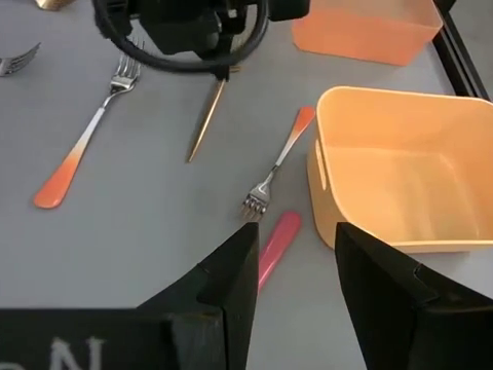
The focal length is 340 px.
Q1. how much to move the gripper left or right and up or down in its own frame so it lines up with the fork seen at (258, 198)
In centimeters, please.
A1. Shift 2.7 centimeters left and 6.7 centimeters down.

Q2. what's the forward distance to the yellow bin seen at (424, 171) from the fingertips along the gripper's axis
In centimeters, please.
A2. About 25.8 centimeters along the axis.

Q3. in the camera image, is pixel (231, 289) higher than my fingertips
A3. No.

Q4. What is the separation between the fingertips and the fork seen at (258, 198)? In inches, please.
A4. About 8.1 inches from the fork seen at (258, 198).

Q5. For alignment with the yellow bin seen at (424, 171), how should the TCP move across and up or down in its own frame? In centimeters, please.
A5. Go 15.5 centimeters right and 6.0 centimeters down.

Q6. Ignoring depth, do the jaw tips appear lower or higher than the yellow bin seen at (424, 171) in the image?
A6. In the image, the jaw tips appear lower than the yellow bin seen at (424, 171).

